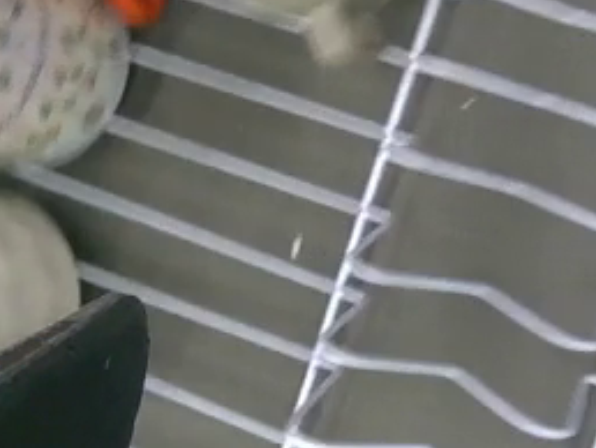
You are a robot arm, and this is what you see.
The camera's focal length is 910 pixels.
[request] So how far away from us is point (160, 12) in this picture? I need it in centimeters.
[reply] It's 38.5 centimeters away.
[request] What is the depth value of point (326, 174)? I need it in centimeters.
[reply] Close to 36.5 centimeters.
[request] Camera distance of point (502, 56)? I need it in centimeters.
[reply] 34.8 centimeters, roughly.
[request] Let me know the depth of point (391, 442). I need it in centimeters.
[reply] The depth is 35.5 centimeters.
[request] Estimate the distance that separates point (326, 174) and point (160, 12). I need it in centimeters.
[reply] ~9.8 centimeters
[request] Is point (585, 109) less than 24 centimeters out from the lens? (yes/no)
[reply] No.
